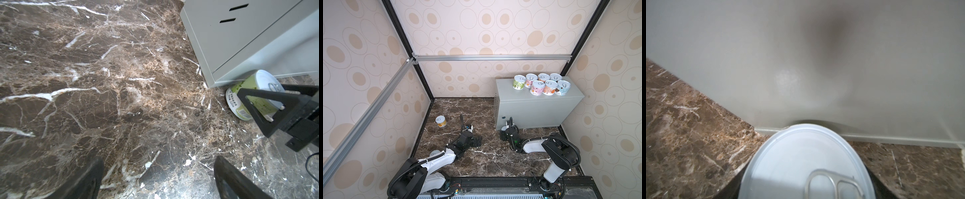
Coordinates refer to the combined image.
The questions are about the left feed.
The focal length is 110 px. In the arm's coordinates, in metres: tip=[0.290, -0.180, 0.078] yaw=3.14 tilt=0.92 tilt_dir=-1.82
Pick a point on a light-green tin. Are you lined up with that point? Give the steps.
Light-green tin: pixel (266, 79)
Going straight down, the gripper lands at: (141, 159)
Error right in the picture ≈ 0.212 m
Error up in the picture ≈ 0.121 m
Picture right, in the arm's axes = (cos(yaw), sin(yaw)) = (cos(3.14), sin(3.14)) = (-1.000, 0.002)
Picture up, in the arm's axes = (-sin(yaw), cos(yaw)) = (-0.002, -1.000)
Move = error right · picture right + error up · picture up = 0.212 · (-1.000, 0.002) + 0.121 · (-0.002, -1.000) = (-0.212, -0.121) m
New position = tip + move = (0.290, -0.180) + (-0.212, -0.121) = (0.078, -0.301) m
Length of the move = √((-0.212)² + (-0.121)²) = 0.244 m
Lined up (within 0.02 m)? 0.244 ≥ 0.02, so no
